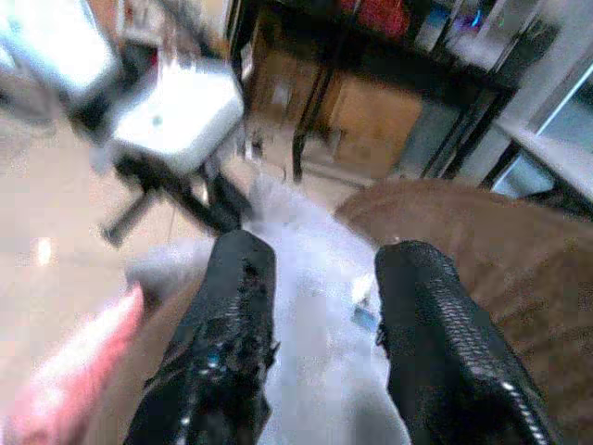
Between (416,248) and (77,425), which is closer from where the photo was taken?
(416,248)

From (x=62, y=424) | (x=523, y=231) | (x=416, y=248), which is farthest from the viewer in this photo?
(x=523, y=231)

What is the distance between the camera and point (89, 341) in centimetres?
55.3

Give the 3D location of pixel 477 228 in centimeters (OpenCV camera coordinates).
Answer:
(28.5, 1.4, 58.4)

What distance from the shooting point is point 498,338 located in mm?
62

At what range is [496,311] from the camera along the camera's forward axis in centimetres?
54.4

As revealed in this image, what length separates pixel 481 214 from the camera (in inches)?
23.19

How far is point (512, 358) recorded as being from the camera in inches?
2.40

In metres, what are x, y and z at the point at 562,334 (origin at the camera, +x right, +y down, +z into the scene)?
(0.341, 0.146, 0.476)

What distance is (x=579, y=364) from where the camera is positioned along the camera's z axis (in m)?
0.45

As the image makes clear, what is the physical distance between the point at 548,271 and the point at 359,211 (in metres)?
0.29

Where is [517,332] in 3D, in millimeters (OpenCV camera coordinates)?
(305, 154, 512)

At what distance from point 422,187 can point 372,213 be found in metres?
0.10

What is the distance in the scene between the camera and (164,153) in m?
0.16

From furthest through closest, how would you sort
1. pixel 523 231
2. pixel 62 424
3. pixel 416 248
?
1. pixel 523 231
2. pixel 62 424
3. pixel 416 248

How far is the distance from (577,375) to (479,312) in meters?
0.51

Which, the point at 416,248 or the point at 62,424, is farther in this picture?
the point at 62,424

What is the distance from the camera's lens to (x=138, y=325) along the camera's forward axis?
2.006 ft

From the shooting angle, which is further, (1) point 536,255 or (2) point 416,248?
(1) point 536,255

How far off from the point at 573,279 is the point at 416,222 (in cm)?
22.2

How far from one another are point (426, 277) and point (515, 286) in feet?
1.82

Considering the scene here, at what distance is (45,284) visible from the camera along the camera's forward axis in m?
0.92

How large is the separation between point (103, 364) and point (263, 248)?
0.56 metres
